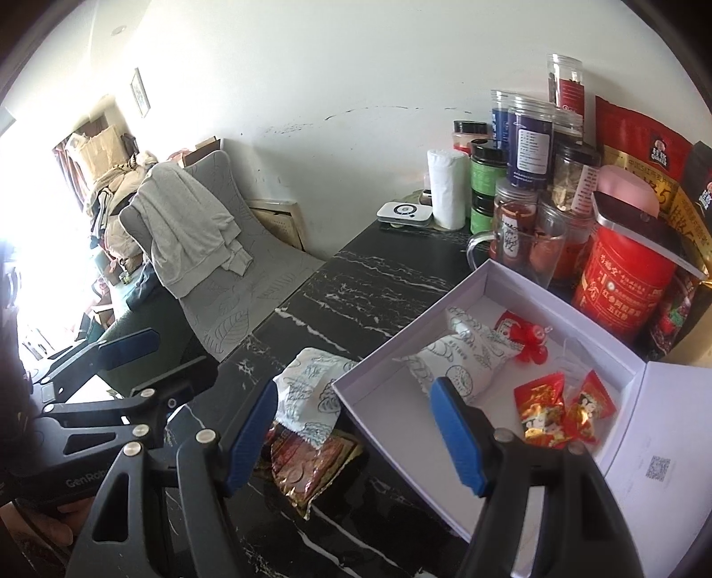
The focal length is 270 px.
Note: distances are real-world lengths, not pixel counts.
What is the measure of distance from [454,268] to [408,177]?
319mm

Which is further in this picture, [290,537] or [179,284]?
[179,284]

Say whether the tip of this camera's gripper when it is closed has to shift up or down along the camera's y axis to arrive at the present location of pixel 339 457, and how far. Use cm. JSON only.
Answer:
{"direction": "down", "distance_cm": 9.5}

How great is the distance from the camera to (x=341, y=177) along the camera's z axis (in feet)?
2.339

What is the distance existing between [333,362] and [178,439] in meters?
0.241

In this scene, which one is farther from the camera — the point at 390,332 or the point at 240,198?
the point at 240,198

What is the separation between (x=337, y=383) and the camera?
9.18 inches

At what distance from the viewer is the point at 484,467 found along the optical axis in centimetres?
6.4

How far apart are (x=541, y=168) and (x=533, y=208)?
0.058m

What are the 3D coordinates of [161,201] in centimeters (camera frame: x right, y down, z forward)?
(-63.8, -35.4, 69.5)

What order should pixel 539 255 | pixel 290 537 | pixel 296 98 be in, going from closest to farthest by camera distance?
pixel 290 537, pixel 539 255, pixel 296 98

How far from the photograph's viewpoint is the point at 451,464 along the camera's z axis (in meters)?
0.211

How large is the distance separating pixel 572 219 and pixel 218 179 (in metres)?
1.048

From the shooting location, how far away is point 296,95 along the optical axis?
1.904 feet

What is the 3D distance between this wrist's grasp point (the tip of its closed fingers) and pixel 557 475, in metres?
0.098

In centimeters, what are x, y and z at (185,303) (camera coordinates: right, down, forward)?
(-55.8, -1.3, 78.9)

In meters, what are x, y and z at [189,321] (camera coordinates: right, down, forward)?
(-0.542, 0.044, 0.789)

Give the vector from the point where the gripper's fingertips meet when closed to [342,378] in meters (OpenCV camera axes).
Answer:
(-0.011, 0.025, 0.105)

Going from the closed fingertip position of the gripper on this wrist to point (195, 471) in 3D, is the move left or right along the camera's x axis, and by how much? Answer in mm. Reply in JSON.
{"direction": "left", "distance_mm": 43}

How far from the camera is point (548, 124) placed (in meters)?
0.208

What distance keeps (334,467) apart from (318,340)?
17.0 cm

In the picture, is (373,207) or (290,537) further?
(373,207)

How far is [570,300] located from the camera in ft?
0.924

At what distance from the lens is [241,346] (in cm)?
36.7

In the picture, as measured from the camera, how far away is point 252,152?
0.861 meters

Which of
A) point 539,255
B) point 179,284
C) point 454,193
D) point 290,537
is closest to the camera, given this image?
point 290,537

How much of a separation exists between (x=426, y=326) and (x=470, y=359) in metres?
0.062
